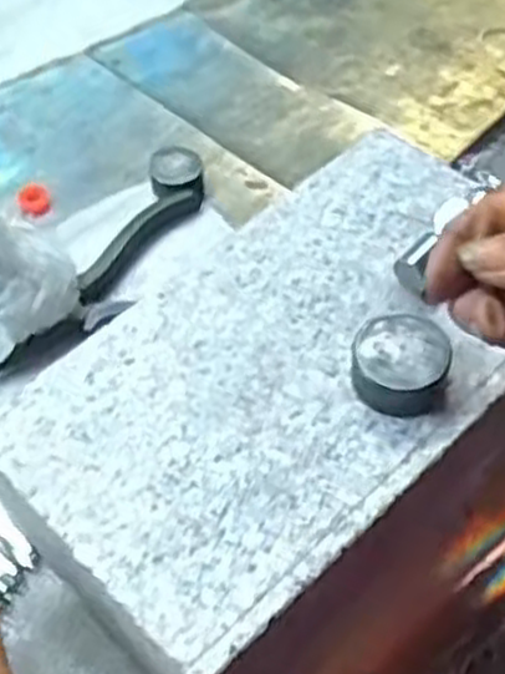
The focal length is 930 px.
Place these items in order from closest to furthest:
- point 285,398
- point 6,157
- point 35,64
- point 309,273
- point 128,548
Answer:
1. point 128,548
2. point 285,398
3. point 309,273
4. point 6,157
5. point 35,64

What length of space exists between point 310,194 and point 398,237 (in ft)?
0.160

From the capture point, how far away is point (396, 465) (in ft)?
1.170

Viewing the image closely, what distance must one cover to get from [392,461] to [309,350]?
61mm

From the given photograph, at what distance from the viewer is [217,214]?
0.541 metres

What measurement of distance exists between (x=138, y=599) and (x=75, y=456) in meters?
0.065

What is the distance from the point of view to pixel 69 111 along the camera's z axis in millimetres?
618

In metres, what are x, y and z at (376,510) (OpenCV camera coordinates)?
(0.046, 0.065, 0.347)

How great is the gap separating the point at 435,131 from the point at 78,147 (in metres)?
0.225

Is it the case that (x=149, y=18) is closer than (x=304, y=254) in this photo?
No

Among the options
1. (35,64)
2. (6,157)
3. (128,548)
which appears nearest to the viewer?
(128,548)

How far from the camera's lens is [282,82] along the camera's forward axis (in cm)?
61.6

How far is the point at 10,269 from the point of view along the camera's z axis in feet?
1.517

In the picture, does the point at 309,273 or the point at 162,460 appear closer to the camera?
the point at 162,460

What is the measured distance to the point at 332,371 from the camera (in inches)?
15.09

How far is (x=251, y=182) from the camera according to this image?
1.843ft

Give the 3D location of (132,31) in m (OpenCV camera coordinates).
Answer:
(-0.082, -0.211, 0.657)

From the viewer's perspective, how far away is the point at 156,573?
33.7 cm

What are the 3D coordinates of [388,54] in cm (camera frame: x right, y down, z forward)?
(9.3, -19.1, 63.0)

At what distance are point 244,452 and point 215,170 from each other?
254mm

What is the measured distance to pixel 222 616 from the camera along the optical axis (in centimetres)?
32.6

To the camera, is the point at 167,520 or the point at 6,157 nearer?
the point at 167,520

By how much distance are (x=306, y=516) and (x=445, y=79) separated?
0.370 metres
